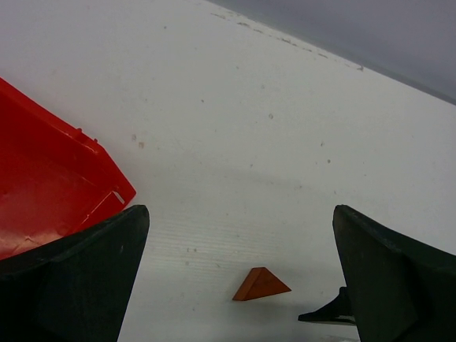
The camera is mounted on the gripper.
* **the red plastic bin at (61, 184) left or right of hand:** Left
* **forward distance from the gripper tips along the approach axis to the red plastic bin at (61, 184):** 0.108 meters
